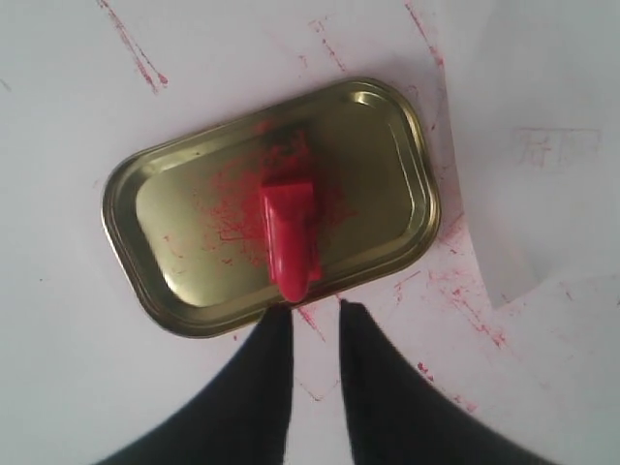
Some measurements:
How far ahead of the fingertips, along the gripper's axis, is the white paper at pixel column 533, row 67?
Approximately 11.0 centimeters.

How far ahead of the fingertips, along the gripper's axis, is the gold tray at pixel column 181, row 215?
Approximately 9.0 centimeters.

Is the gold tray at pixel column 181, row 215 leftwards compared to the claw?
Yes.

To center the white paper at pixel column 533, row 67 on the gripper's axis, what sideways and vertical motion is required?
Move 9.3 centimeters right and 5.7 centimeters up.

